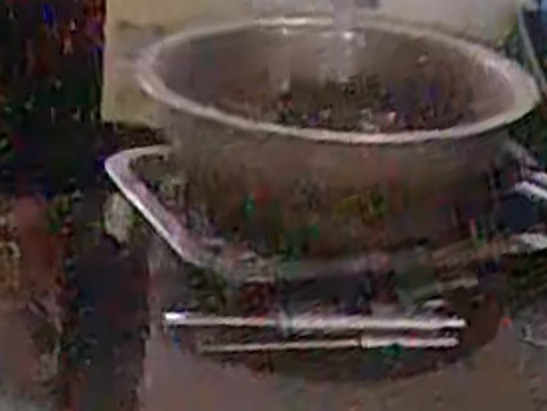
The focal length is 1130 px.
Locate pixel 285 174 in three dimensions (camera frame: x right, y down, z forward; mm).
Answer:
(7, -16, 610)

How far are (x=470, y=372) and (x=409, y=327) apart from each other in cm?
4.2

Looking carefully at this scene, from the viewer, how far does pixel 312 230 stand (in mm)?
658

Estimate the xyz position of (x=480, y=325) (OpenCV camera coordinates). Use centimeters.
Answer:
(11.0, 6.3, 59.6)

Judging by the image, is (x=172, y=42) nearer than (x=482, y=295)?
No

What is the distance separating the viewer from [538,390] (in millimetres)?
586

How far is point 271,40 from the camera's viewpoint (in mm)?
742

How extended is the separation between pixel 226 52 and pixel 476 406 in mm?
283

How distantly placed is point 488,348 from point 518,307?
38mm

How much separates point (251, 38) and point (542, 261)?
0.24 m

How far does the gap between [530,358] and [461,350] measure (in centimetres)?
3.6

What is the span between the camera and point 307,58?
0.75 metres

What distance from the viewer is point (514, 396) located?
58.9 cm

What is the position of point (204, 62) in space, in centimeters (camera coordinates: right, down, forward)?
(-4.4, -9.1, 74.0)

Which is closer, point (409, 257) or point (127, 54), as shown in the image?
point (409, 257)

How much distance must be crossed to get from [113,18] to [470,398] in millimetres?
351

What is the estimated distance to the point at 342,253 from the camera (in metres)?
0.66

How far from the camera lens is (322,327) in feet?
1.91

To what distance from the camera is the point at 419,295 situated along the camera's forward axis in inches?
24.56

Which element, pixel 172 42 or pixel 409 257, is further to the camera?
pixel 172 42

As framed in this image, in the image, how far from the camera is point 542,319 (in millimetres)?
605
